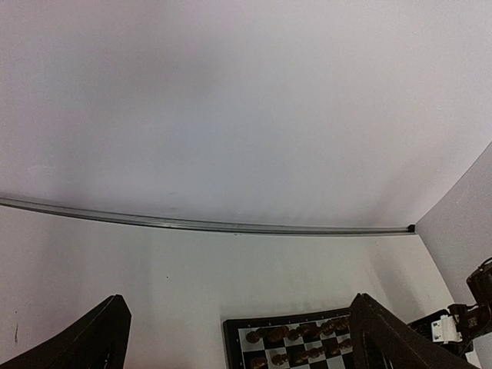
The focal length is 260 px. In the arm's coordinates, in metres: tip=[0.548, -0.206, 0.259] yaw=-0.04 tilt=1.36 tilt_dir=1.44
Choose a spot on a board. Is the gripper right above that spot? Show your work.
Board: pixel (241, 351)
Where the gripper would land: below the picture
Error right in the picture ≈ 0.098 m
Error up in the picture ≈ 0.047 m
Picture right, in the arm's axes = (cos(yaw), sin(yaw)) = (cos(-0.04), sin(-0.04)) = (0.999, -0.040)
Picture up, in the arm's axes = (-sin(yaw), cos(yaw)) = (0.040, 0.999)
Move = error right × picture right + error up × picture up = 0.098 × (0.999, -0.040) + 0.047 × (0.040, 0.999) = (0.100, 0.043) m
Target = tip + move = (0.548, -0.206) + (0.100, 0.043) = (0.648, -0.163) m
Distance to move = √(0.100² + 0.043²) = 0.109 m
Lined up (within 0.02 m)? 0.109 ≥ 0.02, so no
